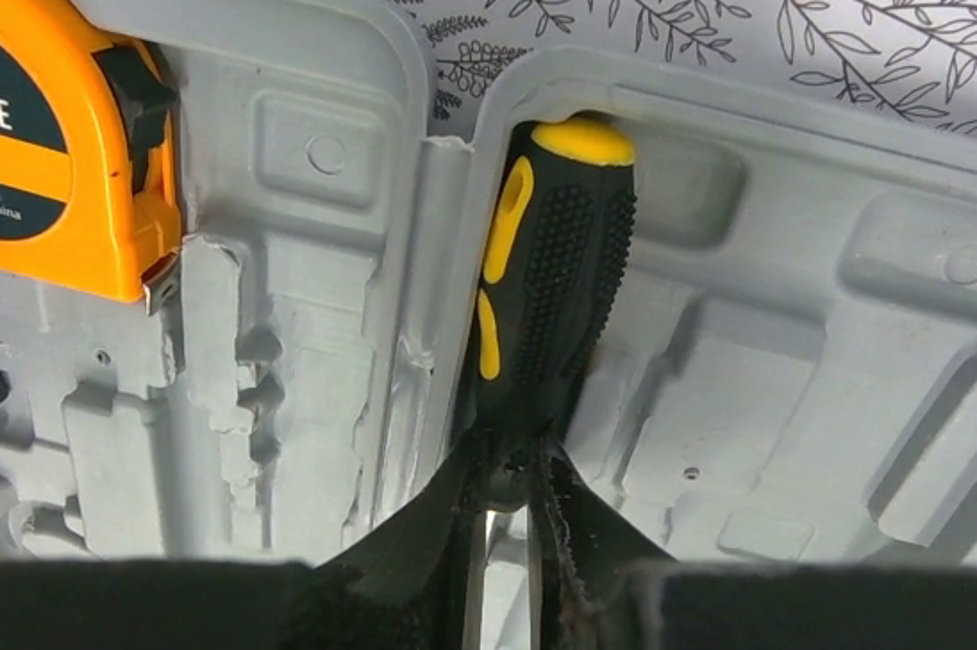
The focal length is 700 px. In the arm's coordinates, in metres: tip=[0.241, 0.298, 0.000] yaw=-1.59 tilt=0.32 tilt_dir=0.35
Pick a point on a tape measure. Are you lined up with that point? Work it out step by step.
Tape measure: pixel (54, 174)
Where the gripper would land: (508, 443)
Error right in the picture ~ -0.074 m
Error up in the picture ~ 0.060 m
Picture right, in the arm's axes = (cos(yaw), sin(yaw)) = (cos(-1.59), sin(-1.59)) = (-0.019, -1.000)
Picture up, in the arm's axes = (-sin(yaw), cos(yaw)) = (1.000, -0.019)
Move = error right * picture right + error up * picture up = -0.074 * (-0.019, -1.000) + 0.060 * (1.000, -0.019) = (0.061, 0.073) m
New position = tip + move = (0.241, 0.298) + (0.061, 0.073) = (0.302, 0.371) m
Distance to move = sqrt(0.061**2 + 0.073**2) = 0.095 m
Lined up (within 0.02 m)? 0.095 >= 0.02, so no
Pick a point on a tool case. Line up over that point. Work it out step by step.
Tool case: pixel (833, 374)
Where the gripper would land: (508, 443)
Error right in the picture ~ 0.060 m
Error up in the picture ~ 0.026 m
Picture right, in the arm's axes = (cos(yaw), sin(yaw)) = (cos(-1.59), sin(-1.59)) = (-0.019, -1.000)
Picture up, in the arm's axes = (-sin(yaw), cos(yaw)) = (1.000, -0.019)
Move = error right * picture right + error up * picture up = 0.060 * (-0.019, -1.000) + 0.026 * (1.000, -0.019) = (0.025, -0.060) m
New position = tip + move = (0.241, 0.298) + (0.025, -0.060) = (0.266, 0.238) m
Distance to move = sqrt(0.025**2 + (-0.060)**2) = 0.065 m
Lined up to begin with (within 0.02 m)? 0.065 >= 0.02, so no
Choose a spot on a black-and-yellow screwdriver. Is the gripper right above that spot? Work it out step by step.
Black-and-yellow screwdriver: pixel (567, 200)
Where the gripper would land: (508, 443)
Error right in the picture ~ 0.011 m
Error up in the picture ~ 0.058 m
Picture right, in the arm's axes = (cos(yaw), sin(yaw)) = (cos(-1.59), sin(-1.59)) = (-0.019, -1.000)
Picture up, in the arm's axes = (-sin(yaw), cos(yaw)) = (1.000, -0.019)
Move = error right * picture right + error up * picture up = 0.011 * (-0.019, -1.000) + 0.058 * (1.000, -0.019) = (0.058, -0.012) m
New position = tip + move = (0.241, 0.298) + (0.058, -0.012) = (0.299, 0.286) m
Distance to move = sqrt(0.058**2 + (-0.012)**2) = 0.059 m
Lined up (within 0.02 m)? 0.059 >= 0.02, so no
